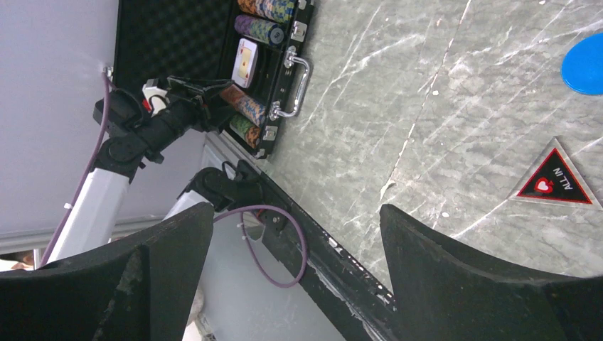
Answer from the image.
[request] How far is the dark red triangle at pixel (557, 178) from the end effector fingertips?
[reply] 26.5 centimeters
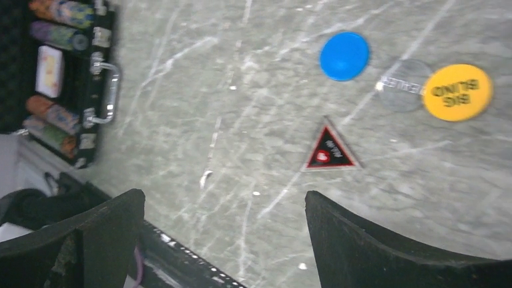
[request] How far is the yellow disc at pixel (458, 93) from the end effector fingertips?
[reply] 24.6 centimeters
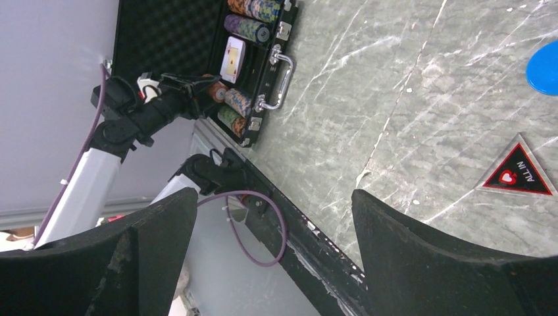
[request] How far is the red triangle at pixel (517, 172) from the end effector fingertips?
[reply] 27.2 centimeters
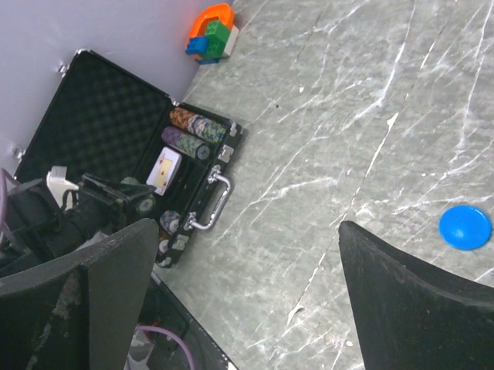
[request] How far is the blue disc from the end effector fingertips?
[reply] 32.1 centimeters
